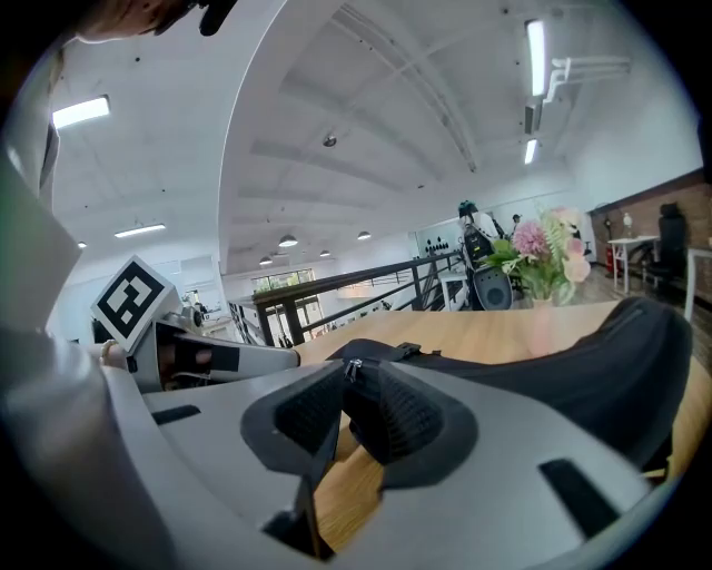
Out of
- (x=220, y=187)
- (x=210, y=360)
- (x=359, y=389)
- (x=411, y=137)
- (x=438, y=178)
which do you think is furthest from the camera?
(x=438, y=178)

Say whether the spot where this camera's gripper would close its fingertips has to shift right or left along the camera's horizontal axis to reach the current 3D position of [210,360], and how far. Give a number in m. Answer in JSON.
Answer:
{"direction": "left", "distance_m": 0.108}

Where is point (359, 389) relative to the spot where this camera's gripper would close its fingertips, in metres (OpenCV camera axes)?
(0.009, 0.076, 0.073)

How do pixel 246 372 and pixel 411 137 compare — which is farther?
pixel 411 137

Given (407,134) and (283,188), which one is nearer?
(407,134)

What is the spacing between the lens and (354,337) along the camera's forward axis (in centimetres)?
66.4

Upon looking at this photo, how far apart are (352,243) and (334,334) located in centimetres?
606.0

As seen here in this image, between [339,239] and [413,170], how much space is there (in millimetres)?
3637

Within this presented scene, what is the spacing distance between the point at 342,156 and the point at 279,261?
15.048 feet

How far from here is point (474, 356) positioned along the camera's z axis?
0.344m

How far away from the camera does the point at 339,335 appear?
28.81 inches

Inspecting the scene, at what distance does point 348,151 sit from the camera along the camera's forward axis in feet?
10.073

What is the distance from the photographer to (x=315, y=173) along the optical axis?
3.525 metres

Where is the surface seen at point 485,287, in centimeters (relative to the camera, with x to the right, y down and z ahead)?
(114.8, 6.6, 130.3)

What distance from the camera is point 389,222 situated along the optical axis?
628.8cm

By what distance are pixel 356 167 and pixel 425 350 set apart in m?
4.396

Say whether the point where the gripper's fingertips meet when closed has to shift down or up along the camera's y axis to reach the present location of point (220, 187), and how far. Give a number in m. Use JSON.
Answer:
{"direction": "up", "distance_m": 0.979}

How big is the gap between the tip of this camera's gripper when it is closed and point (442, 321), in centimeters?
62.8

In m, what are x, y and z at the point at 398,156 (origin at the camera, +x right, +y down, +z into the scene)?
(0.972, -2.984, 3.441)

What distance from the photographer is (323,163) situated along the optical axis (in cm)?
326.5

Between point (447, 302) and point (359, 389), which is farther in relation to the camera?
point (447, 302)

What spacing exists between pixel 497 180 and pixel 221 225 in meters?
6.656

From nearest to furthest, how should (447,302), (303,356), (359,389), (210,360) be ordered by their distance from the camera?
(210,360), (359,389), (303,356), (447,302)

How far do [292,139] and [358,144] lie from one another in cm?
133.0

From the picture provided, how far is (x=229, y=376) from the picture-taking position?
0.102 m

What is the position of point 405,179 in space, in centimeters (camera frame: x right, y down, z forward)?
(142.0, -303.7, 452.2)

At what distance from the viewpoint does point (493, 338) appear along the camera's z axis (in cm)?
38.4
